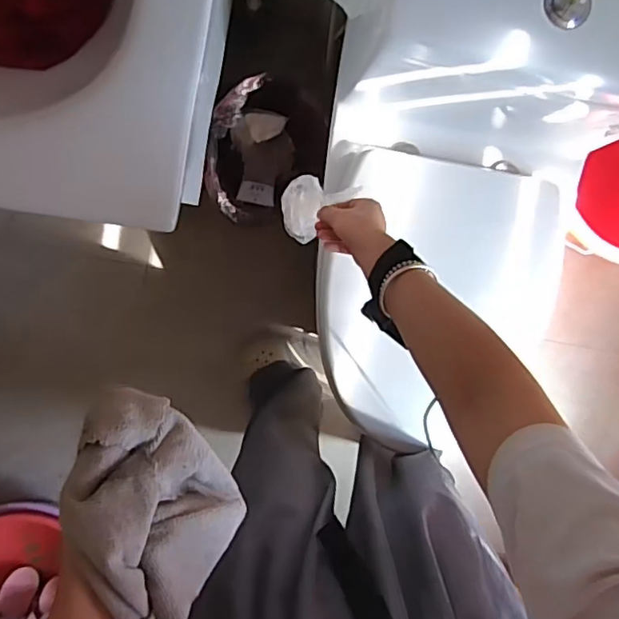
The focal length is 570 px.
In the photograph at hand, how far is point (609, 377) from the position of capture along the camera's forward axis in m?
1.431

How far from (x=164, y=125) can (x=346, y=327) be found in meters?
0.488

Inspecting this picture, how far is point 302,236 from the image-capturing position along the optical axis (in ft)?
2.314

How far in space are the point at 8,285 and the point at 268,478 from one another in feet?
3.571

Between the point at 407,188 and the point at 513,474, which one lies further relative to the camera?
the point at 407,188

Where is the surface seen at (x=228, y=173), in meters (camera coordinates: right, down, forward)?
(-0.178, -0.296, 1.207)

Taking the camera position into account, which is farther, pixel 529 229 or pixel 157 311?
pixel 157 311

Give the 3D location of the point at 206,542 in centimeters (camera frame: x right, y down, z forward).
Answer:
(-7.9, 17.4, 43.8)

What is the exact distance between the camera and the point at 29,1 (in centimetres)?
52.5

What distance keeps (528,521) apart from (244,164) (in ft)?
3.358

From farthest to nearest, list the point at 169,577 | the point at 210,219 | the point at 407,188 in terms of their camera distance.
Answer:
1. the point at 210,219
2. the point at 407,188
3. the point at 169,577

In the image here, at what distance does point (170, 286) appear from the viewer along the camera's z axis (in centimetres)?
128.4

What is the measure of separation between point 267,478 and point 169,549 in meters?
0.390

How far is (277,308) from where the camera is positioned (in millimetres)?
1315

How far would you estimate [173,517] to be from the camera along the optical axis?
0.416 meters

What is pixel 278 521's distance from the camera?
0.707m

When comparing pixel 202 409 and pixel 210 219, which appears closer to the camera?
pixel 210 219

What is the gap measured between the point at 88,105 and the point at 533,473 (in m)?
0.435

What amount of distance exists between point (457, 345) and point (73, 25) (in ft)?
1.569

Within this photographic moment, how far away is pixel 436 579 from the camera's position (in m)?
0.584

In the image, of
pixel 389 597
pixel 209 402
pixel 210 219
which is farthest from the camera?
pixel 209 402

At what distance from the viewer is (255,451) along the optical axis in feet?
2.856

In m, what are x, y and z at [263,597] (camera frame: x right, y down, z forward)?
(-0.049, 0.291, 0.599)
